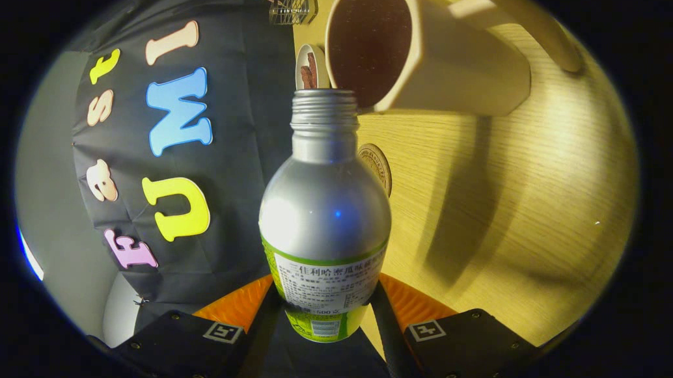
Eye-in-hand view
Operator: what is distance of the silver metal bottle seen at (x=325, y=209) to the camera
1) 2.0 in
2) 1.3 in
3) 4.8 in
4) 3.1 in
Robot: 4
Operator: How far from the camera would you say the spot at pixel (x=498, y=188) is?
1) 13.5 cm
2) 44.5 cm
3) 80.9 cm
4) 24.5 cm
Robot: 1
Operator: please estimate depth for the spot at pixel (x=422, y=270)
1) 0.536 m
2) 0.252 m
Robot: 2
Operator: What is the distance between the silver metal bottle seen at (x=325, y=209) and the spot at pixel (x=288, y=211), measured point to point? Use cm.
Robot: 1.5 cm
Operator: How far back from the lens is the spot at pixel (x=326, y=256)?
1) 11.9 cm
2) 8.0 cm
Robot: 2
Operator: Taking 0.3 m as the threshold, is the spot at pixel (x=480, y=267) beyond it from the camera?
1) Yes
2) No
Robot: 2
